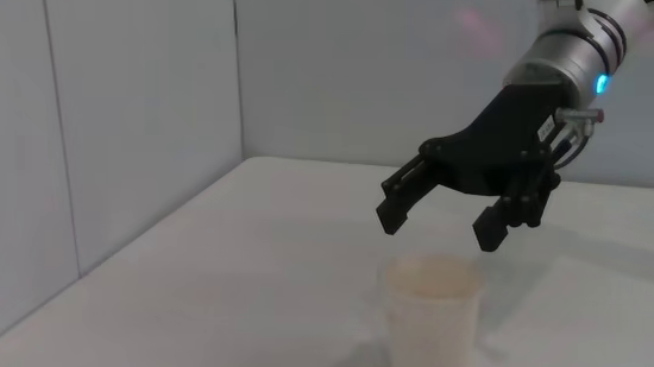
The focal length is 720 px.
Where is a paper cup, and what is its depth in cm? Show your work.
Position in the image: (432, 324)
Opposite edges: (387, 326), (477, 326)
Size in the image = 477 - 387 = 90 px
True size ≈ 6.1 cm
Distance from the camera = focal length * true size / size in the image = 720 * 6.1 / 90 = 48.8 cm
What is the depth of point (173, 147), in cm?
87.0
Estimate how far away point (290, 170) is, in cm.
100.6
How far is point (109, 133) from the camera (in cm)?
74.6
